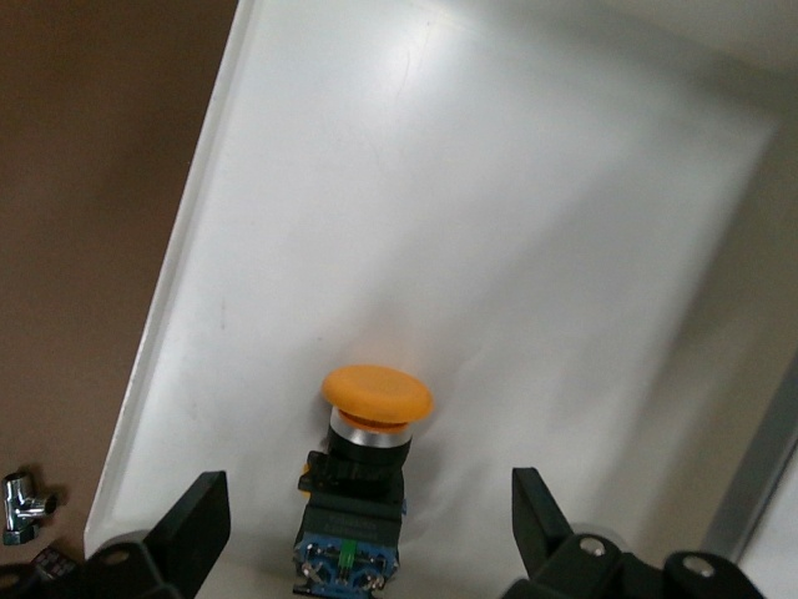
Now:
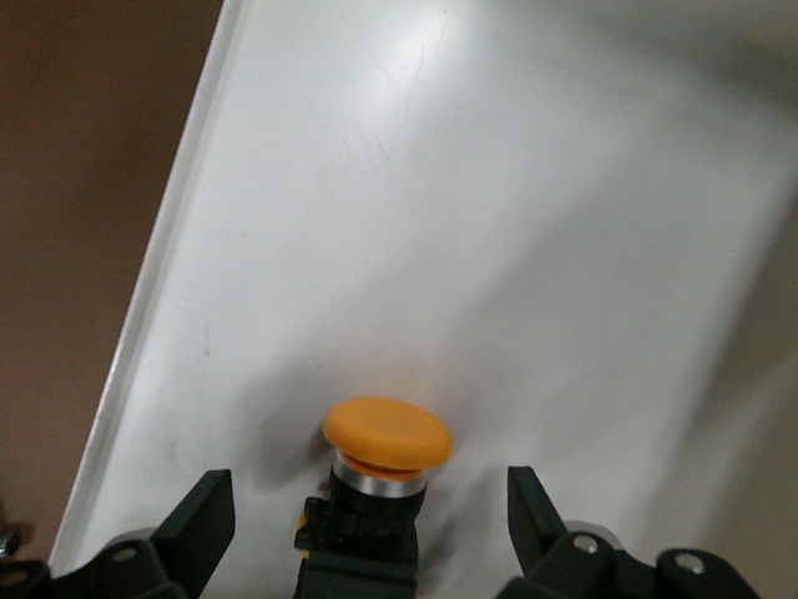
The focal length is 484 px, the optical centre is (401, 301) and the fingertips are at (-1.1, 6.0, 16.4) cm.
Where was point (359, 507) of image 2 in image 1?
[352, 455]
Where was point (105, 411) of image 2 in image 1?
[137, 375]
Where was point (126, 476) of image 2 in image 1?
[156, 432]
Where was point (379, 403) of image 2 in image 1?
[372, 370]
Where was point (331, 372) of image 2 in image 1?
[330, 342]
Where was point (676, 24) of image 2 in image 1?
[658, 39]
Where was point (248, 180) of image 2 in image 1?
[257, 175]
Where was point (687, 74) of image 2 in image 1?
[676, 86]
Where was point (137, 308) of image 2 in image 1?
[163, 288]
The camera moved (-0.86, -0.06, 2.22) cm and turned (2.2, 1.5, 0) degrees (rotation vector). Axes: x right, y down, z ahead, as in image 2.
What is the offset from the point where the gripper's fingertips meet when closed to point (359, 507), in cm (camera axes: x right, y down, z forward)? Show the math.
In image 1: (352, 455)
Lens distortion: small
With the camera's turn undone = (352, 455) rotated by (-2.2, -1.5, 0) degrees = (338, 476)
Parallax in y = 476 − 507 = -31 px
Pixels from centre = 476 − 301 = 175 px
Depth = (focal length × move down − pixels from centre × move ahead) ÷ parallax = (484 × (-0.06) − 175 × 2.22) ÷ (-31) = (-29.04 − 388.5) ÷ (-31) = -417.54 ÷ (-31) = 13.5 cm
Right of the camera = (x − centre x) × depth ÷ focal length = (359 − 401) × 13.5 ÷ 484 = -1.2 cm
Down from the camera = (y − centre y) × depth ÷ focal length = (507 − 301) × 13.5 ÷ 484 = 5.7 cm
Offset = (right, down, depth) − fingertips = (-1.2, 5.7, 13.5) − (-1.1, 6.0, 16.4) = (-0.1, -0.3, -2.9) cm
Between the fingers? maybe
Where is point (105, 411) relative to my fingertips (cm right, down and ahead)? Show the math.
In image 1: (137, 375)
Lens distortion: small
With the camera's turn undone = (137, 375) rotated by (-2.2, -1.5, 0) degrees = (118, 395)
Parallax in y = 395 − 411 = -16 px
Pixels from centre = 395 − 301 = 94 px
Depth = (focal length × move down − pixels from centre × move ahead) ÷ parallax = (484 × (-0.06) − 94 × 2.22) ÷ (-16) = (-29.04 − 208.68) ÷ (-16) = -237.72 ÷ (-16) = 14.9 cm
Right of the camera = (x − centre x) × depth ÷ focal length = (105 − 401) × 14.9 ÷ 484 = -9.1 cm
Down from the camera = (y − centre y) × depth ÷ focal length = (411 − 301) × 14.9 ÷ 484 = 3.4 cm
Offset = (right, down, depth) − fingertips = (-9.1, 3.4, 14.9) − (-1.1, 6.0, 16.4) = (-8.0, -2.6, -1.5) cm
Between the fingers? no
